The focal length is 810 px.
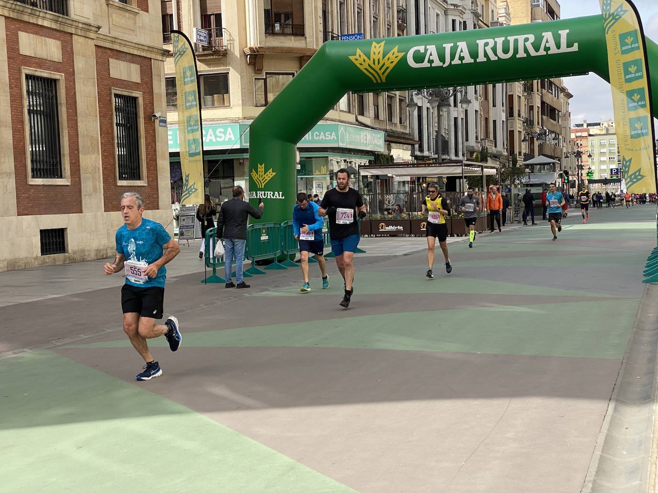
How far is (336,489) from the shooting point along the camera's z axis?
4.20 m

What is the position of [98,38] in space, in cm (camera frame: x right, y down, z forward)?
(-627, -566, 2198)

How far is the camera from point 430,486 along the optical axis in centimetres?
420

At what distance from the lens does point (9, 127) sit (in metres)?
18.8

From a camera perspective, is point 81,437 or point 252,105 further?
point 252,105

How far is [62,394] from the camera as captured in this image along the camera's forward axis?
21.6 feet

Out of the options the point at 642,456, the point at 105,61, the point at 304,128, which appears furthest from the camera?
the point at 105,61

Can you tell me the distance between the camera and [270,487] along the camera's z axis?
14.0 feet

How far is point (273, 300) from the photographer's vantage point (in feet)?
40.5

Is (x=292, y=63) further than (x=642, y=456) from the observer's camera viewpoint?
Yes

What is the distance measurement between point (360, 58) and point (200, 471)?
13080mm

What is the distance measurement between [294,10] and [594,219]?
17.9 metres

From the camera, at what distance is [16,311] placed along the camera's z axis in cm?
1177

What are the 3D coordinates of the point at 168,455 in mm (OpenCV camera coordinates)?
(-965, 1260, 4848)

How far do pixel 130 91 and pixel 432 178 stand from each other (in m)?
20.9

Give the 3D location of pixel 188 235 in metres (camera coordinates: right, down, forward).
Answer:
(-4.73, -0.36, 27.25)

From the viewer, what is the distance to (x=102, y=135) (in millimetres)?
22281

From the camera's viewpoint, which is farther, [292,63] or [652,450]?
[292,63]

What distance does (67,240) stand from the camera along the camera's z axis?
20.6 metres

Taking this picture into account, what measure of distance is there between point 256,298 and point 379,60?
6.28m

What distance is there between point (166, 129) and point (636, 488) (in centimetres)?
2246

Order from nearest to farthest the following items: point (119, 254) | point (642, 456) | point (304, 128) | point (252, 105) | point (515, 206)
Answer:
point (642, 456), point (119, 254), point (304, 128), point (252, 105), point (515, 206)

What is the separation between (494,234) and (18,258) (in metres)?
17.2
